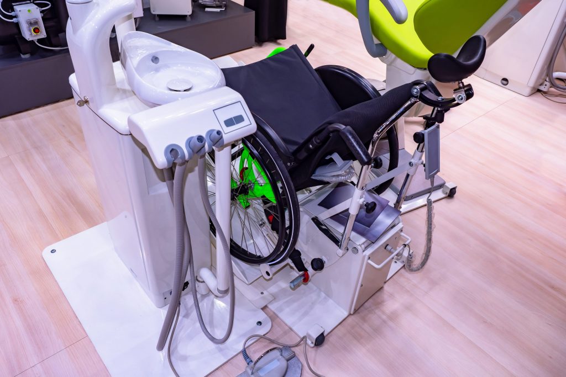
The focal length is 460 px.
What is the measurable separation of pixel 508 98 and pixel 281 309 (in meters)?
2.21

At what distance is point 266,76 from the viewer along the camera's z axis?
161 cm

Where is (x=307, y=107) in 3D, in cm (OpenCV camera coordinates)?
(9, -28, 160)

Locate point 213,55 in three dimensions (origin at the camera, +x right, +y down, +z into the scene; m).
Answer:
(-0.46, -0.88, 3.05)

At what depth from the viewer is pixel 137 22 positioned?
8.88ft

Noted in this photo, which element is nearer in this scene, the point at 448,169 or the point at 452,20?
the point at 452,20

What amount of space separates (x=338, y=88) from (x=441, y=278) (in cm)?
83

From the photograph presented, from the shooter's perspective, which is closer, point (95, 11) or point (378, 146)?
point (95, 11)

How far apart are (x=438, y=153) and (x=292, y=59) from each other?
0.67m

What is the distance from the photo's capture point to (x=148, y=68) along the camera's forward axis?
3.88ft

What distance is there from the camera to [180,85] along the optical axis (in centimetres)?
113

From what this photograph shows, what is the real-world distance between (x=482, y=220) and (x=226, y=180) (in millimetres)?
1357

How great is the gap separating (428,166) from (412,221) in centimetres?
77

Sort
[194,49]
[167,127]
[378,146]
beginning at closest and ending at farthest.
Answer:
[167,127], [378,146], [194,49]

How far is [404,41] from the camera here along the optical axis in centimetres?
173

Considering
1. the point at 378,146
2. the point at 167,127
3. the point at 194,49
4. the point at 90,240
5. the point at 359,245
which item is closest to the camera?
the point at 167,127

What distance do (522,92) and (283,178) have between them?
7.90ft

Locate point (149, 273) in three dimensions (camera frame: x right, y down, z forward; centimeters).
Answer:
(-42, 27, 146)

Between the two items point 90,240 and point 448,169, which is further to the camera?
point 448,169

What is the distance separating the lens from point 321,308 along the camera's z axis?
1.62m

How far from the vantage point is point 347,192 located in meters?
1.53

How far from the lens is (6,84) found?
7.57ft

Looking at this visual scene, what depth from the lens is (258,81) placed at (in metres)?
1.59
